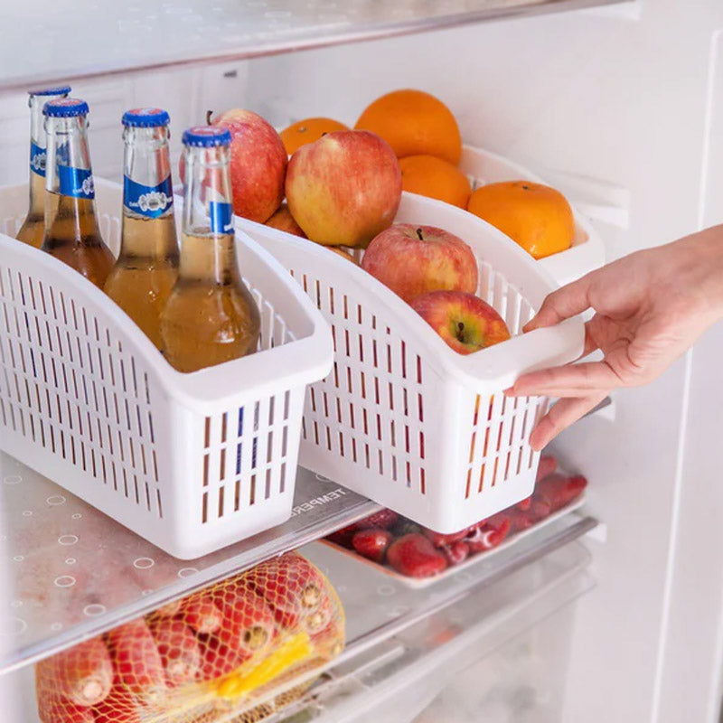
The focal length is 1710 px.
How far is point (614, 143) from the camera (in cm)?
129.6
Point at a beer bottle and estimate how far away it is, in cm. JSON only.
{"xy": [208, 265], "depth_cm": 101.1}
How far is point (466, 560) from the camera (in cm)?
128.1
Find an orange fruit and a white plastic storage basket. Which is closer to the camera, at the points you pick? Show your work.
Orange fruit: pixel (527, 215), depth ≈ 120.7 cm
White plastic storage basket: pixel (421, 383), depth ≈ 103.5 cm
Comparison: 103.5 < 120.7
Answer: white plastic storage basket
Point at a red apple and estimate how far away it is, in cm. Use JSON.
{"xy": [344, 187], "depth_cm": 112.5}
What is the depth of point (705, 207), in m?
1.253
